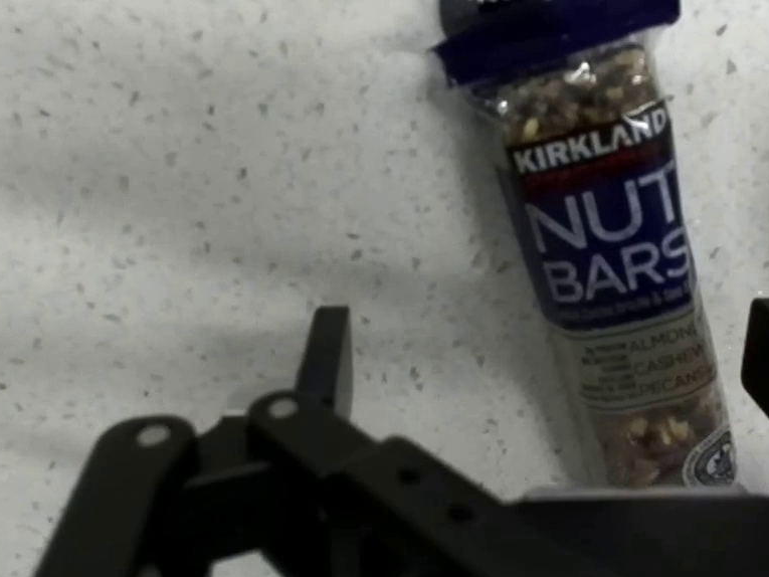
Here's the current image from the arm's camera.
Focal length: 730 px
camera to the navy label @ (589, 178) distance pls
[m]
I'd estimate 0.143 m.
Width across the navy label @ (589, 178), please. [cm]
I'd put it at 3.3 cm.
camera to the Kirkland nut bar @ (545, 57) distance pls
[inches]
The depth is 5.4 in.
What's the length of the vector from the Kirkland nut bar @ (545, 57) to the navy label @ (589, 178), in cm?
It comes to 2.5 cm.
